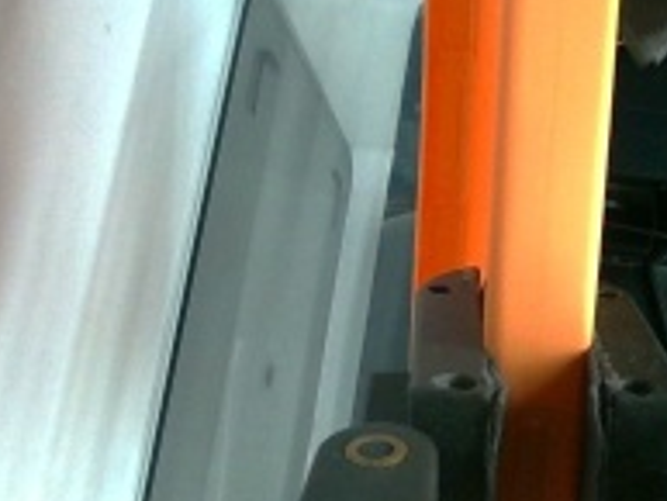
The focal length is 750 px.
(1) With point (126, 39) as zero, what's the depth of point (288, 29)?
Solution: That's about 87 mm.
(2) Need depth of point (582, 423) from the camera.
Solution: It's roughly 67 mm from the lens.
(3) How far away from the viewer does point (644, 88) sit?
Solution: About 1284 mm from the camera.
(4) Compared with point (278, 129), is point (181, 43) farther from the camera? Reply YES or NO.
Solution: NO
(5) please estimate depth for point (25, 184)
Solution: Close to 134 mm.
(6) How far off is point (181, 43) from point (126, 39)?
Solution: Close to 25 mm.
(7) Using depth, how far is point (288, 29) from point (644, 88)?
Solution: Estimated: 1203 mm.
